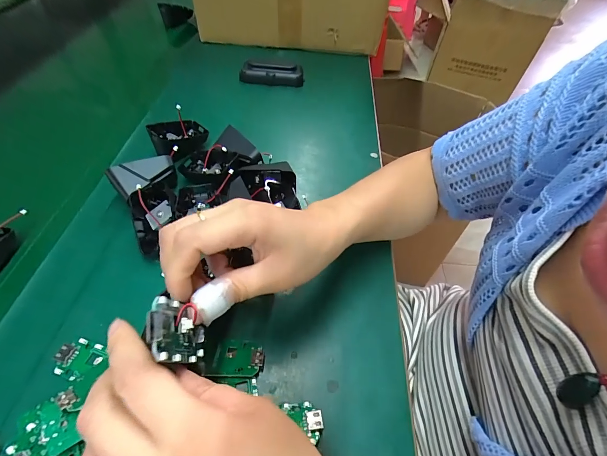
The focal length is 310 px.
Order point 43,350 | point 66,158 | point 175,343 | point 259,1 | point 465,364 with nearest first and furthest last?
point 175,343, point 43,350, point 465,364, point 259,1, point 66,158

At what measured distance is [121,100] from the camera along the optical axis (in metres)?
1.32

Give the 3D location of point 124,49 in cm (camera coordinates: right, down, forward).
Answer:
(-69.1, -68.6, 118.3)

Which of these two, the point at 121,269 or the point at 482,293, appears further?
the point at 121,269

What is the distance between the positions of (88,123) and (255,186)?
4.434 ft

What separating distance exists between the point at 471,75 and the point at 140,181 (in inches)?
89.53

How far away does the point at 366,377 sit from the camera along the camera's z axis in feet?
0.84

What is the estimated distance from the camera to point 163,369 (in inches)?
5.40

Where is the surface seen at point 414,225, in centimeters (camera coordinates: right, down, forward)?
(11.5, -0.3, 31.8)

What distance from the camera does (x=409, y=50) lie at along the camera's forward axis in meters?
2.33

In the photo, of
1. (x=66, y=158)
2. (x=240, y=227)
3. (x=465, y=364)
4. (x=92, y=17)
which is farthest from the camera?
(x=66, y=158)

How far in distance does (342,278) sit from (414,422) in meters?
0.19

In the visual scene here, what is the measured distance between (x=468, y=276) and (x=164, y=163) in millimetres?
1243

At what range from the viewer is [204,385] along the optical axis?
0.16 meters

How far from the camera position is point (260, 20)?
2.127 feet

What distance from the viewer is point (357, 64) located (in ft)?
2.01

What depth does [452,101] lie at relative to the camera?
1.04 m

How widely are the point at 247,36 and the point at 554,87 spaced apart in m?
0.67

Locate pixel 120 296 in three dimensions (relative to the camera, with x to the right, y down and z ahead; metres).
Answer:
(-0.165, 0.062, 0.278)

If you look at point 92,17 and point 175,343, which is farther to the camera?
point 92,17

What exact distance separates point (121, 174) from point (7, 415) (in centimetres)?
21.7

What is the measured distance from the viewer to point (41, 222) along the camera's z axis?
1342 mm

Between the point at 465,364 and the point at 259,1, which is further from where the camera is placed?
the point at 259,1
